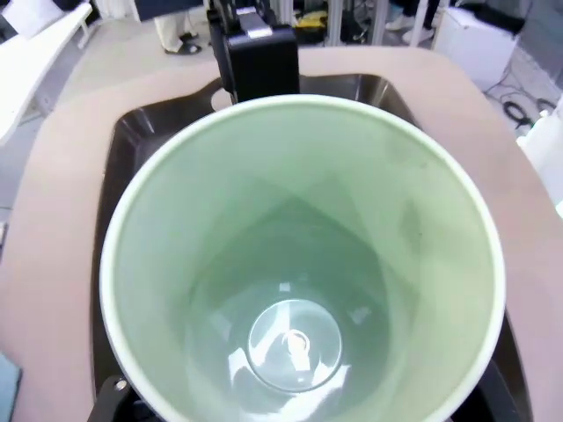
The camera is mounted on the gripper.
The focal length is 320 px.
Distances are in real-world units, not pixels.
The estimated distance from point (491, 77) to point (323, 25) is 1.1 m.
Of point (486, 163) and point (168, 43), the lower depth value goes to point (486, 163).
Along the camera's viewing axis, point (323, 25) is 1.7 m out.
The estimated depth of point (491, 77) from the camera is 1.6 m.
